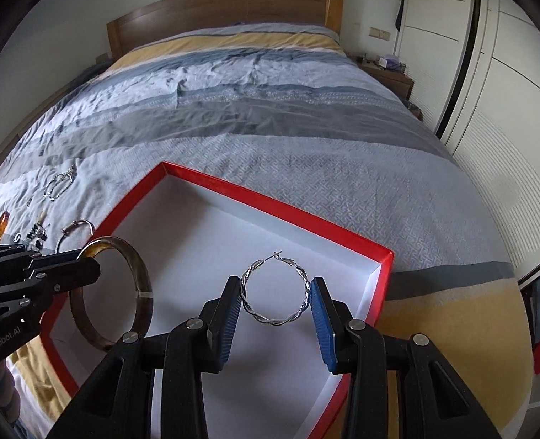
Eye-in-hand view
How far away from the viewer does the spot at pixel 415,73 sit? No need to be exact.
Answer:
Looks like 99 centimetres.
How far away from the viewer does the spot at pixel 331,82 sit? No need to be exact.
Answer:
Looks like 45 centimetres.
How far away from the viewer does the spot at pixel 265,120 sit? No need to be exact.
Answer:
Looks like 28 centimetres.
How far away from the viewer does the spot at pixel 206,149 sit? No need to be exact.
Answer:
Looks like 24 centimetres.
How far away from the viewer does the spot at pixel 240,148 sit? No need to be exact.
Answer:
Looks like 24 centimetres.
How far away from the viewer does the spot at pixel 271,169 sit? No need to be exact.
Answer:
Looks like 22 centimetres.
